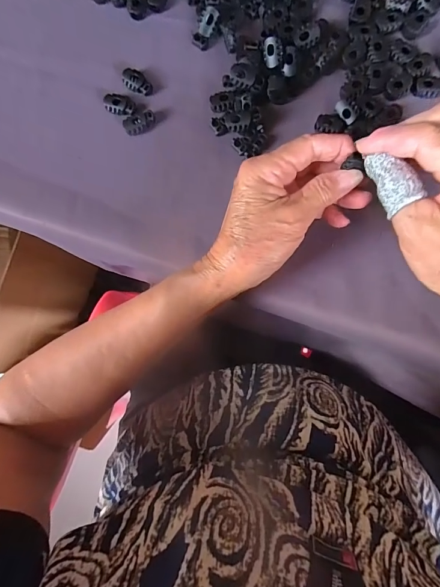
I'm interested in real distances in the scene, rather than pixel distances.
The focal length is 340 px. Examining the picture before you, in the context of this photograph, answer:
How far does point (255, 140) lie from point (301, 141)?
0.243ft

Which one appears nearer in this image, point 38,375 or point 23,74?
point 38,375

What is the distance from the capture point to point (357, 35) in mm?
290

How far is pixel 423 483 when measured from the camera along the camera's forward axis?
291mm

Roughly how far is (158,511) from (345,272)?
0.216 metres

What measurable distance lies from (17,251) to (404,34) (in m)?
0.594

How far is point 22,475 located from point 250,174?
0.808ft

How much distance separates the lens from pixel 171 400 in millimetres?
329

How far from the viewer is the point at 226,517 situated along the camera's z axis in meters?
0.193

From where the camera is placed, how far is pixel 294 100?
0.981 ft

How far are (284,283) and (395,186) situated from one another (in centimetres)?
11.3

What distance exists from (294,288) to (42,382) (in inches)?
8.33

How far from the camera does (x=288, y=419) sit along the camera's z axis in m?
0.279

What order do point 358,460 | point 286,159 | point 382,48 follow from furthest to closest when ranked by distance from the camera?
point 382,48 > point 358,460 > point 286,159

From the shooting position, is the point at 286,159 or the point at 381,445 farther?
the point at 381,445

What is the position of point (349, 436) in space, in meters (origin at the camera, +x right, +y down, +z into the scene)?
(0.103, 0.114, 0.273)

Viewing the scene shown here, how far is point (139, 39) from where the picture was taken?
12.56 inches

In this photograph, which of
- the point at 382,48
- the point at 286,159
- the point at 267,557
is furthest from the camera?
the point at 382,48

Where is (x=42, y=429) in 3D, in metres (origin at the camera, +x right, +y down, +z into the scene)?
(-0.132, 0.101, 0.256)

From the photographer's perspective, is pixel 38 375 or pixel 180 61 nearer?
pixel 38 375

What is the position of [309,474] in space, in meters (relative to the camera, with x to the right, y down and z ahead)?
(0.063, 0.127, 0.241)

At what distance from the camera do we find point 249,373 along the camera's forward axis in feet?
1.093

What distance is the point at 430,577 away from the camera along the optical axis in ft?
0.680
